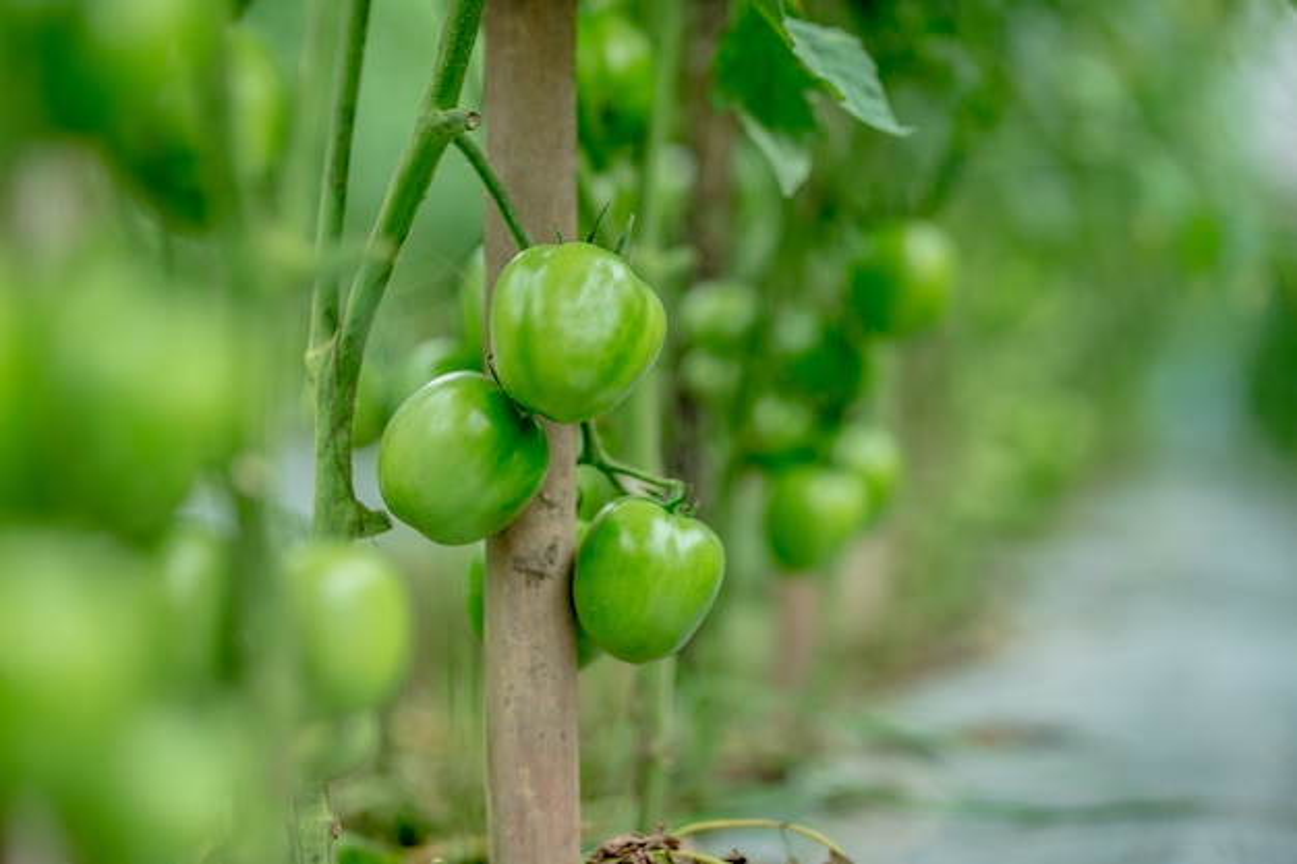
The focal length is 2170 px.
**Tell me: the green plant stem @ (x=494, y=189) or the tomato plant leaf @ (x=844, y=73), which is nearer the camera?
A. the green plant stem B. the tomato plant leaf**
A. the green plant stem

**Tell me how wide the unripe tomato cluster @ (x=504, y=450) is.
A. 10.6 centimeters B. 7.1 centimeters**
A. 10.6 centimeters

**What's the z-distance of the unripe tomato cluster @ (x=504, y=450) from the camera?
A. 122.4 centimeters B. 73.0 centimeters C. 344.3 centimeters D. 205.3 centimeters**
B. 73.0 centimeters

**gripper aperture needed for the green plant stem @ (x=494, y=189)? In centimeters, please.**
0.6 centimeters

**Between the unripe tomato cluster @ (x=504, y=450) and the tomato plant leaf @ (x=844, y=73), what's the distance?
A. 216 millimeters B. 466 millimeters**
A. 216 millimeters

